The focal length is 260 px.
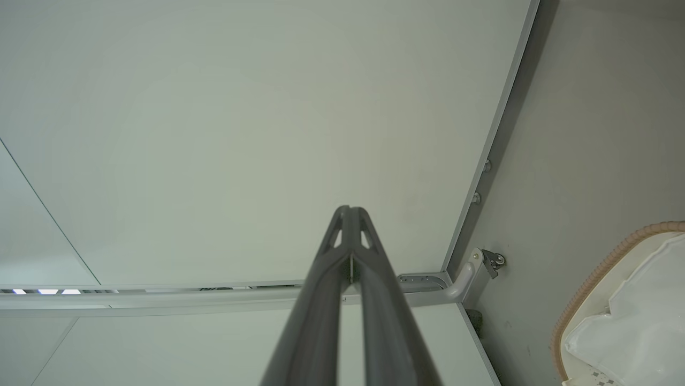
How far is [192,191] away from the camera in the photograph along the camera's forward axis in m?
0.639

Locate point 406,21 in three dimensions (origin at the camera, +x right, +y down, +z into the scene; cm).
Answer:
(12.2, -32.7, 49.3)

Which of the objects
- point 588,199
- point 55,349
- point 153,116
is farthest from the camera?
point 55,349

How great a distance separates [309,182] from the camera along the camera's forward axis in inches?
26.38

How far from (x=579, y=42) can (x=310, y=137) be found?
0.556 meters

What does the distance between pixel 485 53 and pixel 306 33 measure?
36.4cm

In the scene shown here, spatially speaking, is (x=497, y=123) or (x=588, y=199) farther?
(x=497, y=123)

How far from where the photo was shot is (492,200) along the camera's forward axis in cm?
74.2

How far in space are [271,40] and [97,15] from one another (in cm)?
30.0

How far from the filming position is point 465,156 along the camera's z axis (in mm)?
663

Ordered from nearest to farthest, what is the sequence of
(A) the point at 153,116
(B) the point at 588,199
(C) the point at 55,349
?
1. (B) the point at 588,199
2. (A) the point at 153,116
3. (C) the point at 55,349

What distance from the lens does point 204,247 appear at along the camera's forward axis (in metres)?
0.741

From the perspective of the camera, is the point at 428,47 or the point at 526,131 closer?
the point at 428,47

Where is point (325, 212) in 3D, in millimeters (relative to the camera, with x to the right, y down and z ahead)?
(-45, 53, 720)

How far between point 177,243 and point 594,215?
0.951m

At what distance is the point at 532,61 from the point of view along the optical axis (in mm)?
582

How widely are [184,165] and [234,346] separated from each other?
46.5cm

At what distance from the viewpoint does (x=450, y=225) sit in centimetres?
79.3

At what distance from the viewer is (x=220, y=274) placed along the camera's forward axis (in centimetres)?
81.0

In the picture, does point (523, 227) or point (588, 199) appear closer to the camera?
point (588, 199)

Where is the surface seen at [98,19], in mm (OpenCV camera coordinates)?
(-427, -305, 431)

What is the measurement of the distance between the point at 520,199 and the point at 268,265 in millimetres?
718

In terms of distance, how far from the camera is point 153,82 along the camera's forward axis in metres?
0.498
